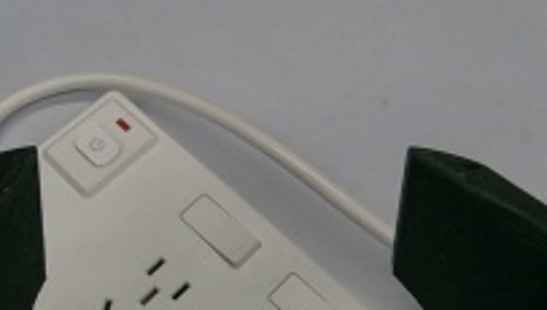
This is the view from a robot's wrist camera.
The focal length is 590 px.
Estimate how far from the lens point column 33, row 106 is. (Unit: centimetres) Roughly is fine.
26 cm or so.
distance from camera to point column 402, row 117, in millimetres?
Depth: 280 mm.
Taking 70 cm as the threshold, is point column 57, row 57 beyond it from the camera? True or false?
false
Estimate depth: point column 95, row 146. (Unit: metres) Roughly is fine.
I'd estimate 0.22 m.
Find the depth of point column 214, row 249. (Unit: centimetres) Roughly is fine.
The camera is 21 cm from point column 214, row 249.
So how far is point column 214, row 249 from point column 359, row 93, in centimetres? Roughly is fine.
Somewhere around 11 cm.
